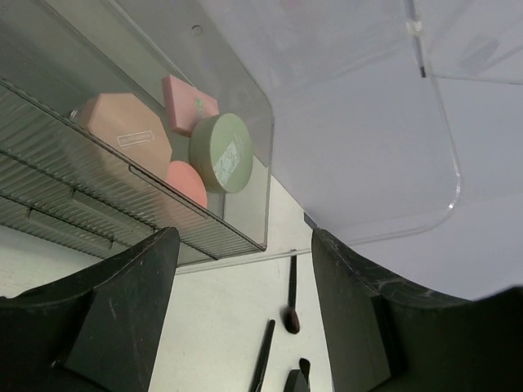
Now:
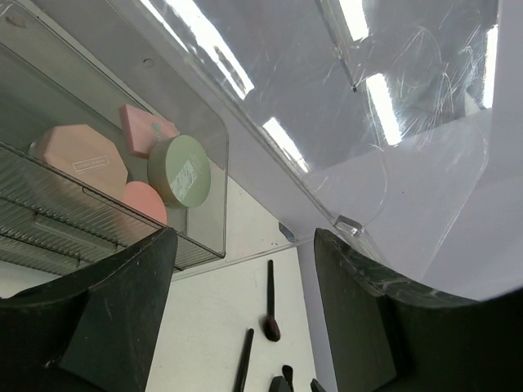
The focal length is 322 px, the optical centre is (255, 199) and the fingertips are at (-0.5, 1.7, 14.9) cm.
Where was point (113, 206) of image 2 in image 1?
[158, 187]
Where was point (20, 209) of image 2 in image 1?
[58, 184]
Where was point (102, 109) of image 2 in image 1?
[142, 80]
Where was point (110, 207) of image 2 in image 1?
[155, 189]
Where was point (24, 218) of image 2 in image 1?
[61, 194]
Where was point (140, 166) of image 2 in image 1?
[181, 144]
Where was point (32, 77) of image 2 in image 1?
[72, 40]
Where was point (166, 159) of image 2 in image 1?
[211, 138]
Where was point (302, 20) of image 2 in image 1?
out of view
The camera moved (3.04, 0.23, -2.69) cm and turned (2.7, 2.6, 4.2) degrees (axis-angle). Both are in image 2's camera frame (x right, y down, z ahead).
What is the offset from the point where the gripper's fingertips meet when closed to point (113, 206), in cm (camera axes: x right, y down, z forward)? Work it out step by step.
Same point in image 1: (158, 187)
Lens distortion: small
Corrected for the turn = (158, 187) rotated by (-2.7, -2.6, -4.2) degrees = (142, 210)
Parallax in x = 142 − 113 = 29 px
Pixels from centre = 142 − 255 = -113 px
Depth = (focal length × move right − pixels from centre × move ahead) ÷ parallax = (322 × 3.04 − (-113) × (-2.69)) ÷ 29 = (978.88 − 303.97) ÷ 29 = 674.91 ÷ 29 = 23.3 cm
Right of the camera = (x − centre x) × depth ÷ focal length = (113 − 255) × 23.3 ÷ 322 = -10.3 cm
Down from the camera = (y − centre y) × depth ÷ focal length = (206 − 199) × 23.3 ÷ 322 = 0.5 cm
Offset = (right, down, depth) − fingertips = (-10.3, 0.5, 23.3) − (-0.5, 1.7, 14.9) = (-9.8, -1.2, 8.4) cm
If I closed now, would that point be between the fingertips? no
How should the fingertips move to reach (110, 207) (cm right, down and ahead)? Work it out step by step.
Same point in image 1: (155, 189)
Lens distortion: small
Corrected for the turn = (155, 189) rotated by (-2.7, -2.6, -4.2) degrees = (139, 212)
Parallax in x = 139 − 110 = 29 px
Pixels from centre = 139 − 255 = -116 px
Depth = (focal length × move right − pixels from centre × move ahead) ÷ parallax = (322 × 3.04 − (-116) × (-2.69)) ÷ 29 = (978.88 − 312.04) ÷ 29 = 666.84 ÷ 29 = 23.0 cm
Right of the camera = (x − centre x) × depth ÷ focal length = (110 − 255) × 23.0 ÷ 322 = -10.4 cm
Down from the camera = (y − centre y) × depth ÷ focal length = (207 − 199) × 23.0 ÷ 322 = 0.6 cm
Offset = (right, down, depth) − fingertips = (-10.4, 0.6, 23.0) − (-0.5, 1.7, 14.9) = (-9.9, -1.1, 8.1) cm
If I closed now, would that point be between the fingertips? no
